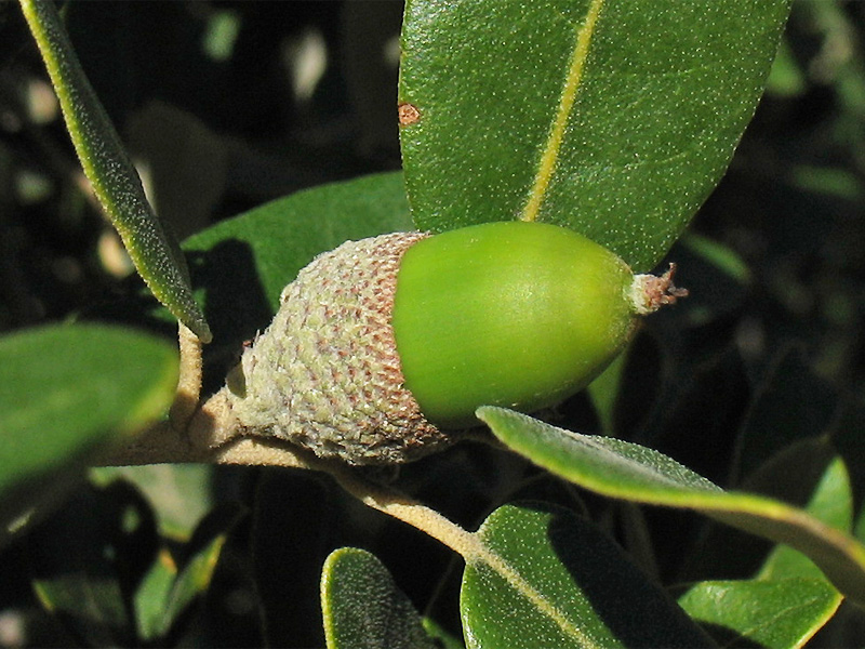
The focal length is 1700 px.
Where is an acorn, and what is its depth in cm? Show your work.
Location: (435, 338)
Edges: (227, 396), (671, 273)
Span in pixels = √((671 - 227)² + (396 - 273)²) = 461 px
True span ≈ 2.5 cm
Distance from the camera = focal length × true span / span in pixels = 1700 × 2.5 / 461 = 9.2 cm
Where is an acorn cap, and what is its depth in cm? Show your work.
Location: (337, 362)
Edges: (331, 455), (344, 243)
Span in pixels = √((344 - 331)² + (455 - 243)²) = 212 px
True span ≈ 1.2 cm
Distance from the camera = focal length × true span / span in pixels = 1700 × 1.2 / 212 = 9.6 cm
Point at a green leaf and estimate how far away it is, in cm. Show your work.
Location: (285, 247)
Edges: (203, 296), (400, 177)
Span in pixels = √((400 - 203)² + (296 - 177)²) = 230 px
True span ≈ 1.5 cm
Distance from the camera = focal length × true span / span in pixels = 1700 × 1.5 / 230 = 11.1 cm
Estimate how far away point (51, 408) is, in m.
0.066
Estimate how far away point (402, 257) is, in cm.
9.5
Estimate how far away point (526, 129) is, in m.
0.100
